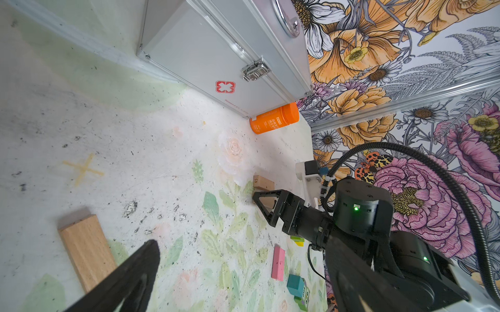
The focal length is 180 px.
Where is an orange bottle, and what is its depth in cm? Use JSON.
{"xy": [283, 116], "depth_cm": 38.9}
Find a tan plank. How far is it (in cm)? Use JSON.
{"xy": [84, 239], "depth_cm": 15.8}
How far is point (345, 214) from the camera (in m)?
0.252
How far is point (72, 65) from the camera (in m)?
0.182
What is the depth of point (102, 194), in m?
0.184
